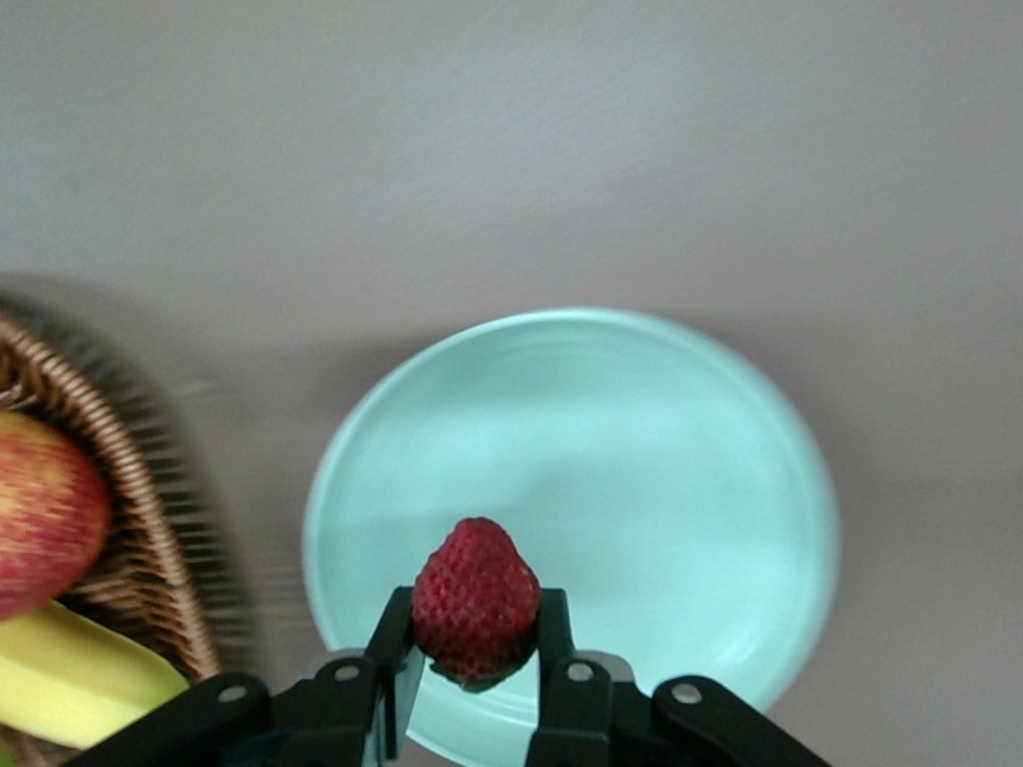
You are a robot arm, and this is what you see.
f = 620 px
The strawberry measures 31 millimeters across.
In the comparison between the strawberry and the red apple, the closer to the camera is the strawberry.
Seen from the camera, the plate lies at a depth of 248 millimeters.
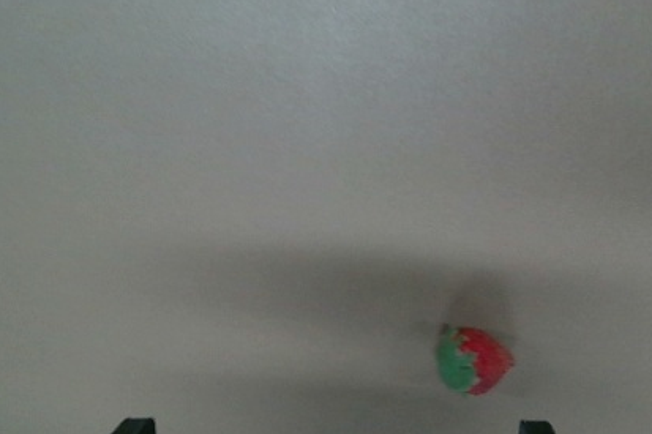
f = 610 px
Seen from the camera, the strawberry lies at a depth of 267 millimeters.
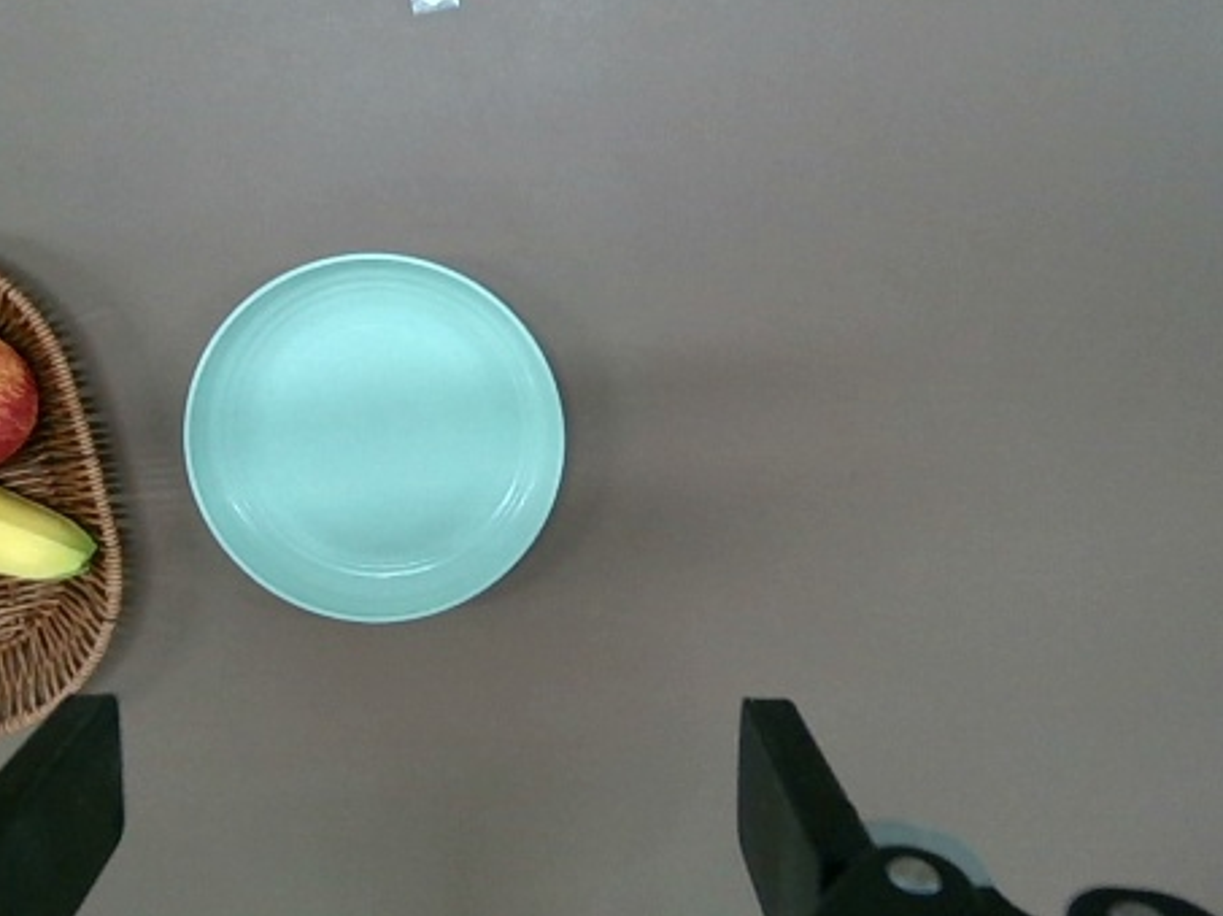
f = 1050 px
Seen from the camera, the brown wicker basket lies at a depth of 577 millimeters.
